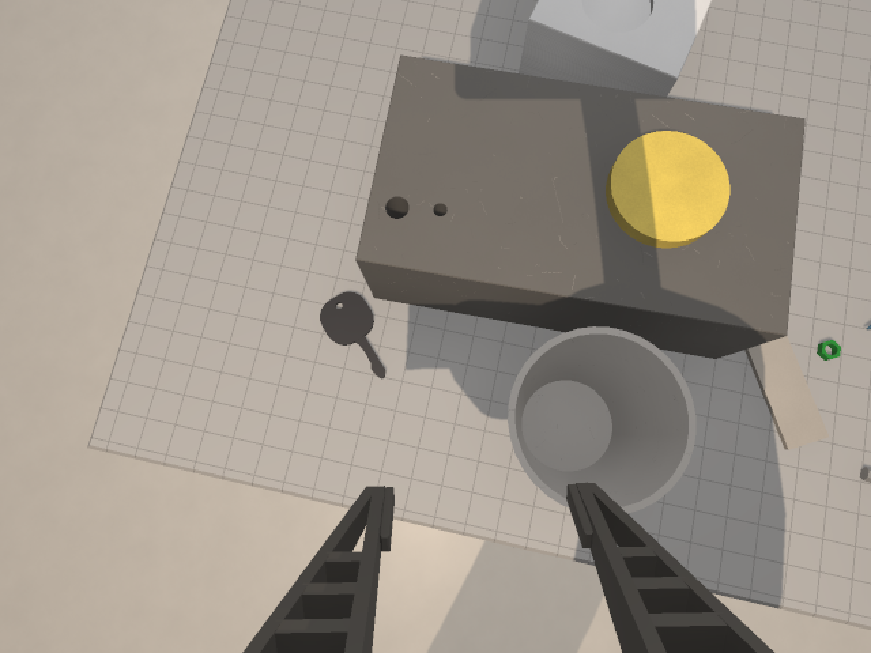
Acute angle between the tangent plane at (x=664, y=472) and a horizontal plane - 81 deg
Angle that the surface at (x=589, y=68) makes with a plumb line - 0 deg
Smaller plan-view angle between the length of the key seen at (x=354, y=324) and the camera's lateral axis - 58 deg
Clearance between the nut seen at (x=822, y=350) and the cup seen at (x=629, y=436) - 114 millimeters
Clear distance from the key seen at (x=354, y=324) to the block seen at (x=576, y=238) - 5 millimeters
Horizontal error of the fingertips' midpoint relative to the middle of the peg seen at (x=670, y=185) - 152 millimeters
